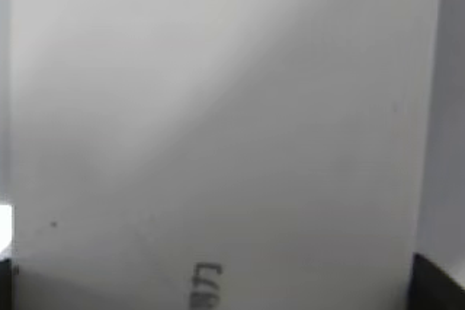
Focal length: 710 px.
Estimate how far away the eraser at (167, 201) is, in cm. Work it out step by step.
Physical size: about 6.3 cm
Opposite edges: (11, 201), (417, 203)
Size in the image = sqrt((417 - 11)^2 + (203 - 201)^2) = 406 px
Distance from the camera = focal length * physical size / size in the image = 710 * 6.3 / 406 = 11.0 cm
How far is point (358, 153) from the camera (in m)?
0.11
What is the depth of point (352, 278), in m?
0.11
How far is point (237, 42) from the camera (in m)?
0.11
